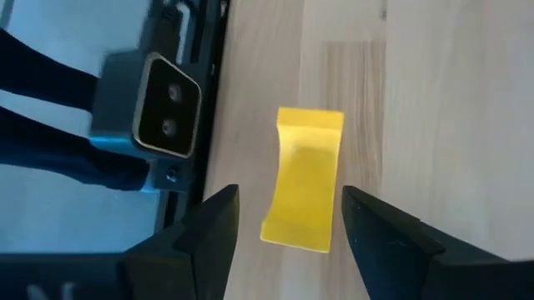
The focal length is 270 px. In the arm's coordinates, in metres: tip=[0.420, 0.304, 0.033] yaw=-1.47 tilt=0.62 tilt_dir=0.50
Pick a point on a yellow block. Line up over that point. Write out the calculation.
Yellow block: at (297, 221)
Going straight down, the gripper lands at: (297, 197)
Error right in the image ≈ 0.000 m
Error up in the image ≈ -0.010 m
Image right, in the arm's axes = (cos(yaw), sin(yaw)) = (cos(-1.47), sin(-1.47)) = (0.101, -0.995)
Image up, in the arm's axes = (-sin(yaw), cos(yaw)) = (0.995, 0.101)
Move = error right × image right + error up × image up = 0.000 × (0.101, -0.995) + (-0.010) × (0.995, 0.101) = (-0.010, -0.001) m
Goal = tip + move = (0.420, 0.304) + (-0.010, -0.001) = (0.410, 0.303) m
Distance to move = √((-0.010)² + (-0.001)²) = 0.010 m
Lined up already (within 0.02 m)? 0.010 < 0.02, so yes
